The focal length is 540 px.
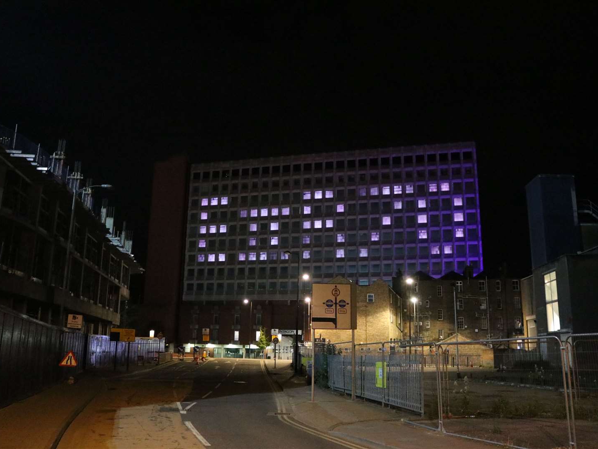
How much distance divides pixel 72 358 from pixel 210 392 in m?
6.24

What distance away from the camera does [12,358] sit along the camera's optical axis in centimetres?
1741

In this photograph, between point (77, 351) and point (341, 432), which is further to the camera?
point (77, 351)

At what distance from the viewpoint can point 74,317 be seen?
34.4m

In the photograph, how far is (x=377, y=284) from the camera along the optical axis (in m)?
66.9

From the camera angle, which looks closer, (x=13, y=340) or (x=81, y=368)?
(x=13, y=340)

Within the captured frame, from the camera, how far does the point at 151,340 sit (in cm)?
6676

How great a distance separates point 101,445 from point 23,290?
3558cm

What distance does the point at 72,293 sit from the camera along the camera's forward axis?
5559cm

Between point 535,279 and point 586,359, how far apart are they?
121ft

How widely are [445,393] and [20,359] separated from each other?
15.3m

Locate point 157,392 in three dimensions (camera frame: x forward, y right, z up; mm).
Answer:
(24077, -6325, -7503)

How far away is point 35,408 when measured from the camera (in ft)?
56.4

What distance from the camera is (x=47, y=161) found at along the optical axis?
44.0m

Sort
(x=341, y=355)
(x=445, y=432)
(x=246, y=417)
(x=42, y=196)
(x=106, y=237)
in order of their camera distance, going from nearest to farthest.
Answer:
(x=445, y=432) → (x=246, y=417) → (x=341, y=355) → (x=42, y=196) → (x=106, y=237)

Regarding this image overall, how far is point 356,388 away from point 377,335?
45615 millimetres

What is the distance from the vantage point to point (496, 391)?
1983cm

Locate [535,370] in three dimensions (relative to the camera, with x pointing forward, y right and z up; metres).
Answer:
(12.45, 5.55, -3.43)

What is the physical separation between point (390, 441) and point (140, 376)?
28.3 metres

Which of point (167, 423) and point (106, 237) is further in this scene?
point (106, 237)

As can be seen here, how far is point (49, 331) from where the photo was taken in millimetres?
25074

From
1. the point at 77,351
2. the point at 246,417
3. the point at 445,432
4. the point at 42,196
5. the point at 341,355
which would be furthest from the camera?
the point at 42,196

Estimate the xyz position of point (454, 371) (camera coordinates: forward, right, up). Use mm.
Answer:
(36509, 10675, -10045)
